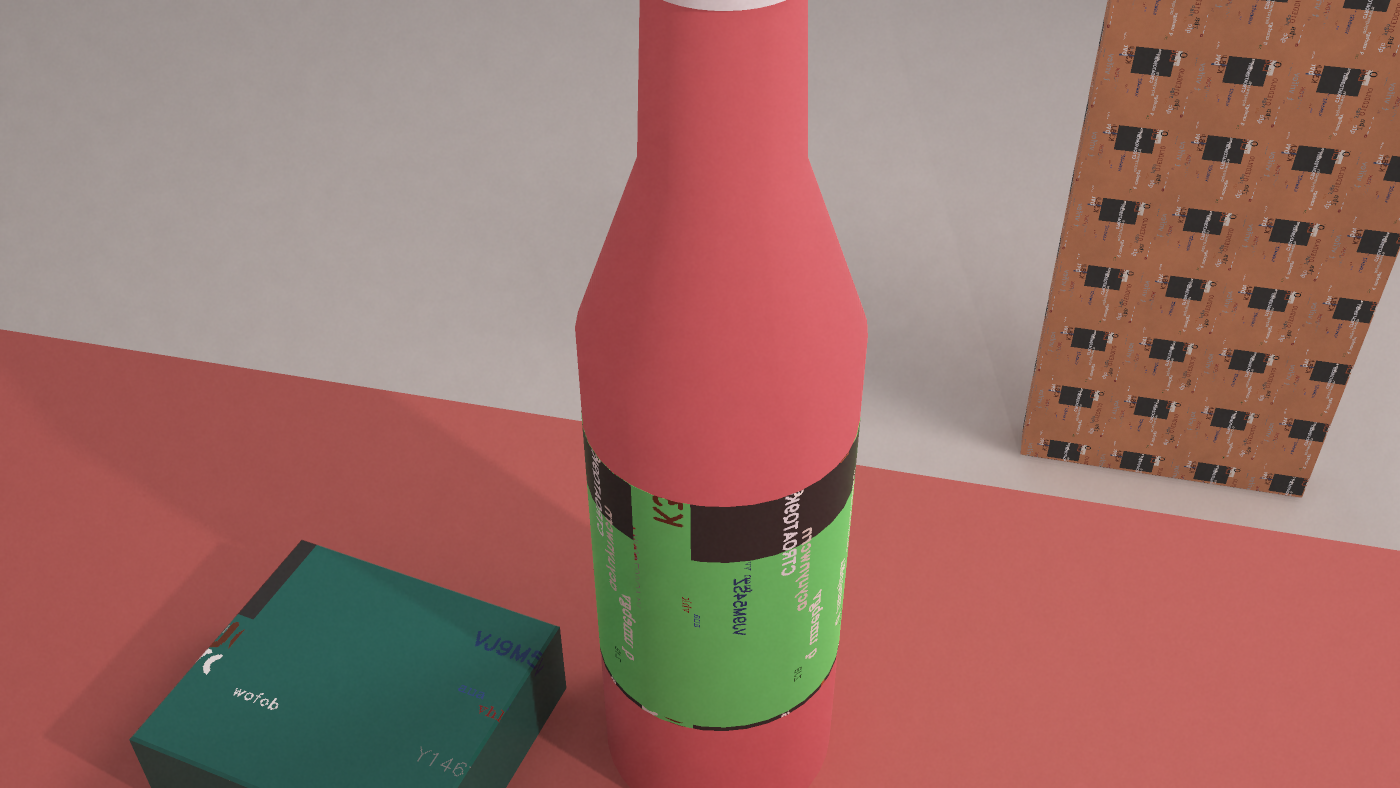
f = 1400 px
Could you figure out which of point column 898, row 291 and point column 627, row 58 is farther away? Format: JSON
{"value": "point column 627, row 58"}

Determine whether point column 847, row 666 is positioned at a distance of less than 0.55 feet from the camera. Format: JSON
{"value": false}

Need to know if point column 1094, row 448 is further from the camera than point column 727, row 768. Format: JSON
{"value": true}

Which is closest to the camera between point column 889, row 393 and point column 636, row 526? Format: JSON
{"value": "point column 636, row 526"}

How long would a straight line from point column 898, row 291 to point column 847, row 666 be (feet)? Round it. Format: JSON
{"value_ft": 5}

